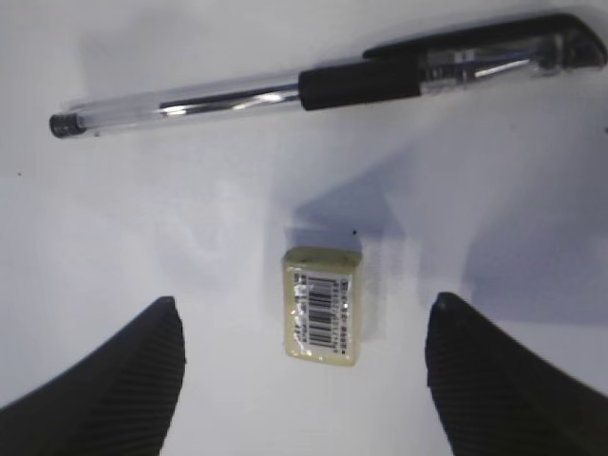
How far to the left or right of where the gripper is pointing is the pen located at (323, 85)?
6 mm to the right

I need the approach-axis distance from the fingertips to the pen located at (323, 85).
19 mm

Up or down, and how much, to bring the fingers in line with the pen located at (323, 85) in the wrist camera picture?
53 mm up

